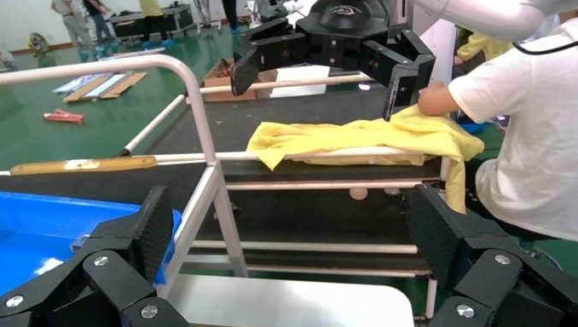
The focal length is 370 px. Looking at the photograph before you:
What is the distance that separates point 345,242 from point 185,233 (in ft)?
2.954

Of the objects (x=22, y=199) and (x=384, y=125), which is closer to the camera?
(x=22, y=199)

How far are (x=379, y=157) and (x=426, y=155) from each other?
13.9 centimetres

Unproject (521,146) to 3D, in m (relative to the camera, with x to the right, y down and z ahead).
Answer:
(0.557, -0.041, 0.923)

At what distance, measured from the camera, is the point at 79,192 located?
0.769 metres

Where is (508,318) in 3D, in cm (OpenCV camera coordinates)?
(6.2, 4.4, 10.5)

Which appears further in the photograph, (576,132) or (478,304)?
(576,132)

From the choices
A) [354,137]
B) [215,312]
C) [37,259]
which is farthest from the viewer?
[354,137]

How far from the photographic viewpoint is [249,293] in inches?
30.66

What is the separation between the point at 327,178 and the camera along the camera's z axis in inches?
45.71

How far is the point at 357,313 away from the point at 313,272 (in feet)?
2.306

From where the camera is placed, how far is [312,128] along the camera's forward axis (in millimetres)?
1329

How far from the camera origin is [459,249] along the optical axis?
12.1 cm

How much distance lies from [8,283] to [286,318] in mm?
473

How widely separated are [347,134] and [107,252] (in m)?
1.155

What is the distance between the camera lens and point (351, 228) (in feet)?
4.819

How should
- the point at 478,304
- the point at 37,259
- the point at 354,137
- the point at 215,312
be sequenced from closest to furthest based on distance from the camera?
the point at 478,304 → the point at 37,259 → the point at 215,312 → the point at 354,137

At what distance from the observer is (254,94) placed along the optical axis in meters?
1.883

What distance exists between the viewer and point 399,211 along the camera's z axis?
150.9cm

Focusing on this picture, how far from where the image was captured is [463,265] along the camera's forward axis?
0.120 metres

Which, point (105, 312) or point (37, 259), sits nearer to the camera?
point (105, 312)

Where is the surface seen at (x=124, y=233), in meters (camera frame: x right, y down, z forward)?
(-0.055, 0.023, 0.119)

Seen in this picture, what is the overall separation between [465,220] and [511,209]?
1.018 m
